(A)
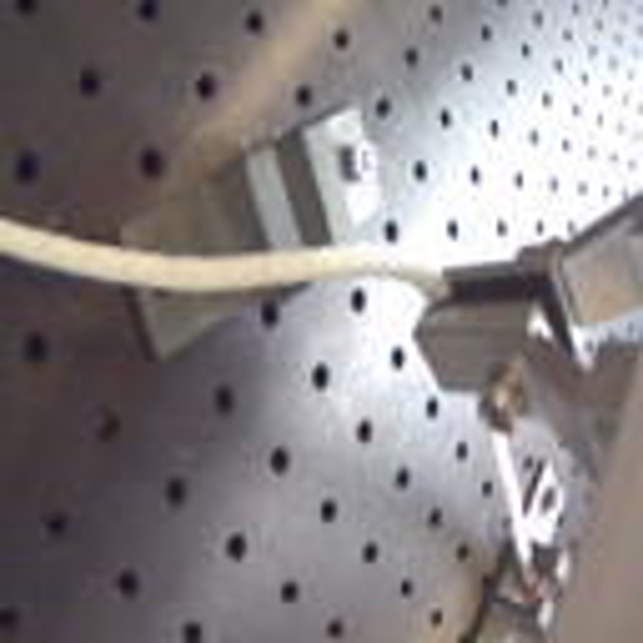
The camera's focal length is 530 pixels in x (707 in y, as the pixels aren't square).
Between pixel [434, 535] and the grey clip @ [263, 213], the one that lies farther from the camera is pixel [434, 535].
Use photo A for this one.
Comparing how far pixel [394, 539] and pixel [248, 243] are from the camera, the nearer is pixel [248, 243].
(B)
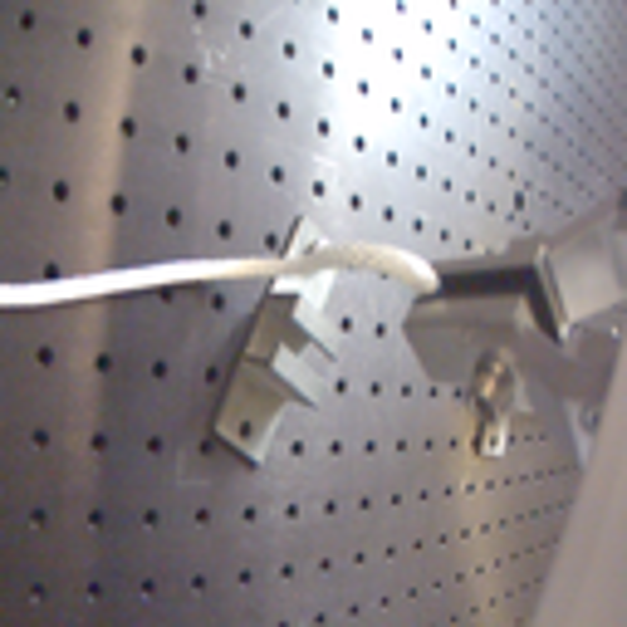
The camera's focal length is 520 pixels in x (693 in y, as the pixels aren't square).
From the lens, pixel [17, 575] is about 173 millimetres away.
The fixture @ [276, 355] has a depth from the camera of 212 millimetres.
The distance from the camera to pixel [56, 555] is 183 millimetres.
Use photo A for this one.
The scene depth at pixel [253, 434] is 156 millimetres.
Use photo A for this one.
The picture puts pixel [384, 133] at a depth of 184 millimetres.
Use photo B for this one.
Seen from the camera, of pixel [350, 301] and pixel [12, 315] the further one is pixel [350, 301].
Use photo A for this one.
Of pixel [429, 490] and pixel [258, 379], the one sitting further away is pixel [429, 490].
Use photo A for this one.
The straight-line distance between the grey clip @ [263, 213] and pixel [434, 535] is 130 millimetres.
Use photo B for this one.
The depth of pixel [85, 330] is 191 millimetres.
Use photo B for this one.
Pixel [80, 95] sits 185 millimetres from the camera.
